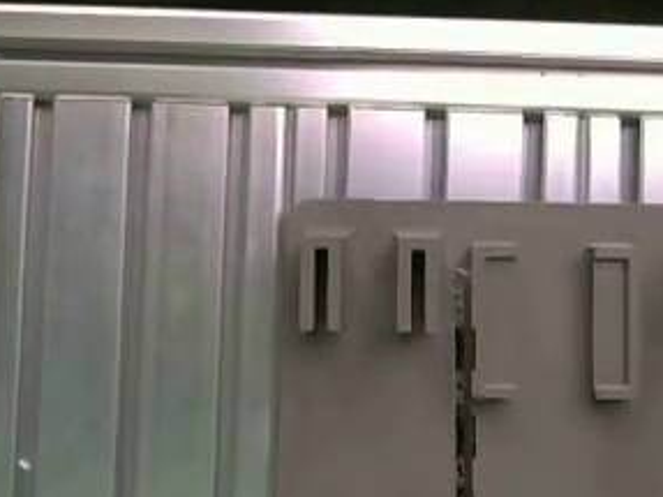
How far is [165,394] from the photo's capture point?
1.206 feet

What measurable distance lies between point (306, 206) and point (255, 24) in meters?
0.075

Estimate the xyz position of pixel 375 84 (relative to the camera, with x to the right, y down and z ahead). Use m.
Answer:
(0.018, -0.065, 0.361)

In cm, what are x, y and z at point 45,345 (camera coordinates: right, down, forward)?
(-11.1, 3.7, 37.0)

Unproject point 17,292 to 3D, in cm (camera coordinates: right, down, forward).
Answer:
(-12.2, 1.7, 37.0)

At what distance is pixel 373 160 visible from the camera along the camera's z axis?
362 mm

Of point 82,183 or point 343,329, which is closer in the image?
point 343,329

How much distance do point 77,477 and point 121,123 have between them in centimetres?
13.9

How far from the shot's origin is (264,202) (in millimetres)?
364

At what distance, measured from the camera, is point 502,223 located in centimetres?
35.3

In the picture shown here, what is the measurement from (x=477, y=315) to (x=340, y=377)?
0.058m

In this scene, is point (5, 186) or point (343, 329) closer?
point (343, 329)

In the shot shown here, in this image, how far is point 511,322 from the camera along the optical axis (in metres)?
0.345

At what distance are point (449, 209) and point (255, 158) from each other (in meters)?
0.079

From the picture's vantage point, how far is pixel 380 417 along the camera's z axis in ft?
1.175

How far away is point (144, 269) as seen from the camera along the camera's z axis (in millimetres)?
367

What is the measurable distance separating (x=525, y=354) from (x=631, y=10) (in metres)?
0.892

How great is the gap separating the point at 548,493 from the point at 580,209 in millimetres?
111

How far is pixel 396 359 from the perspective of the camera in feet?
1.171

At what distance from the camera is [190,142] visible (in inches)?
14.40
